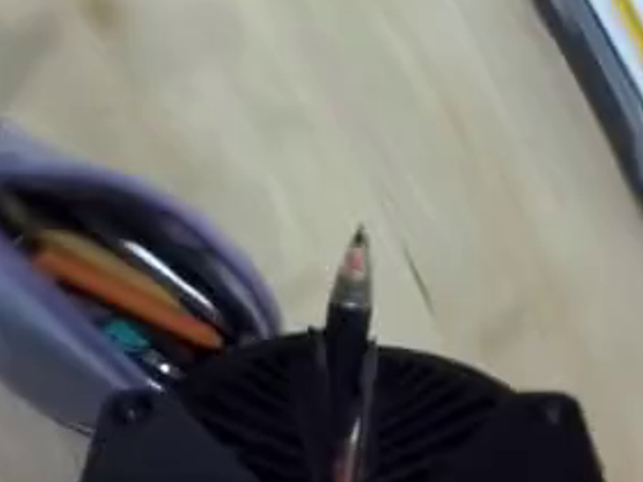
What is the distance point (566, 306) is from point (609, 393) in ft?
0.17

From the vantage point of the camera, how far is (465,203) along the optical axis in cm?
43.9

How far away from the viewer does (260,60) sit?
0.43m

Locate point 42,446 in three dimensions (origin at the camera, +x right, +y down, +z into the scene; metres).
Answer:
(-0.121, 0.090, 0.363)

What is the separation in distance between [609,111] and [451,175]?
9.9cm

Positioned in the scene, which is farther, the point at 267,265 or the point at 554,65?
the point at 554,65

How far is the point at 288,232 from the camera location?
16.28 inches

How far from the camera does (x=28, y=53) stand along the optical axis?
1.338 ft

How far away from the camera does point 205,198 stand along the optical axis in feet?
1.34

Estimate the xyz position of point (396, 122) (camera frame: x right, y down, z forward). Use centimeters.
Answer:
(3.9, -6.2, 44.1)

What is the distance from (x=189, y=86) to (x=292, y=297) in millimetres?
117

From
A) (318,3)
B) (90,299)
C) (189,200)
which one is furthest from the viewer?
(318,3)

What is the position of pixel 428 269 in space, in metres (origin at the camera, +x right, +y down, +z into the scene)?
(0.054, 0.015, 0.426)

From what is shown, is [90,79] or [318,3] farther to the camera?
[318,3]

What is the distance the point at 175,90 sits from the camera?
1.375ft

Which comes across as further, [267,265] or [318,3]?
[318,3]

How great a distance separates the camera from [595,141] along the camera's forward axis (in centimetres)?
46.6

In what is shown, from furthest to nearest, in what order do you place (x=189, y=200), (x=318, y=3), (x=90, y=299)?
(x=318, y=3) → (x=189, y=200) → (x=90, y=299)

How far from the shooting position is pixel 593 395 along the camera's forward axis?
1.410 ft

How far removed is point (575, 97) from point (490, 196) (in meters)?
0.08

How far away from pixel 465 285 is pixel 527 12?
0.16 meters

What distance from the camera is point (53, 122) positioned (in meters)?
0.40
